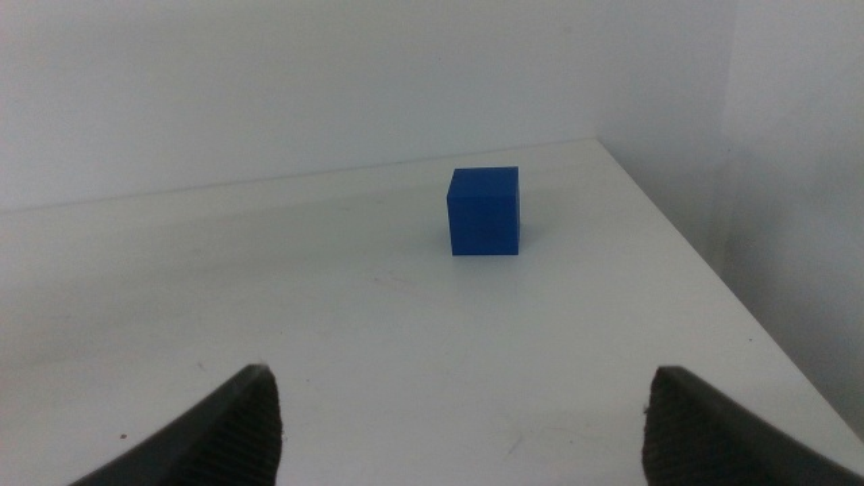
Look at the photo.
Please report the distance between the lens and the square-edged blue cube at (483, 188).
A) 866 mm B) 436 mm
B
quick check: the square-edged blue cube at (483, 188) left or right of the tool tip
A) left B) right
B
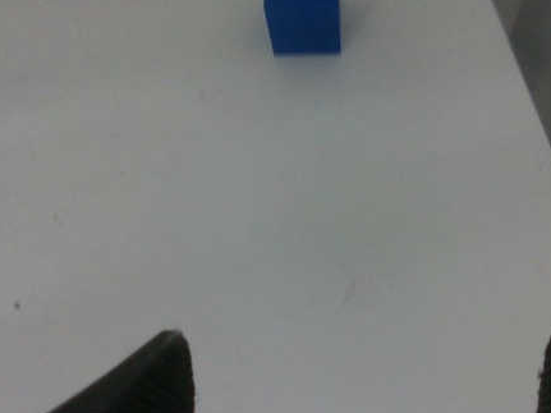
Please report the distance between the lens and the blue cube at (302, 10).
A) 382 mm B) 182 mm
A
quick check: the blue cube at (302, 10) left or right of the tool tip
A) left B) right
A
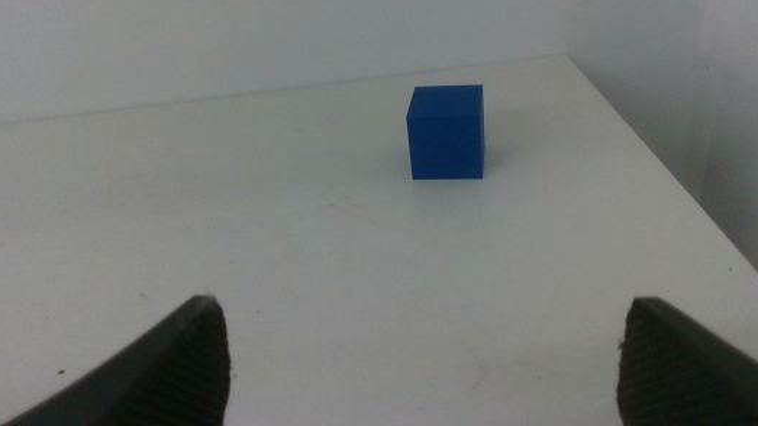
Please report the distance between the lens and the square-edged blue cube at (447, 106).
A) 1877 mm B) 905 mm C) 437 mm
C
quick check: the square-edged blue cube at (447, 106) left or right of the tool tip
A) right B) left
A
